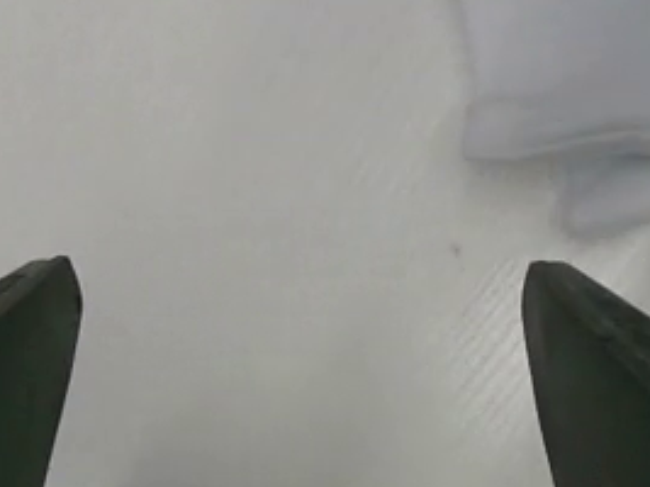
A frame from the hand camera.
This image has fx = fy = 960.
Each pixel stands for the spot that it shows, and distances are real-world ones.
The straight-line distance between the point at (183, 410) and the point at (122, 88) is 0.117 metres.
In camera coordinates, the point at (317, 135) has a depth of 0.308 metres.
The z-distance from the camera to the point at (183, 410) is 0.346 metres.
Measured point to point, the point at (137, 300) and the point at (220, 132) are 0.071 metres apart.
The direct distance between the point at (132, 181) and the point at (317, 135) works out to 0.076 metres.
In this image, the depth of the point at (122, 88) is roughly 0.339 metres.
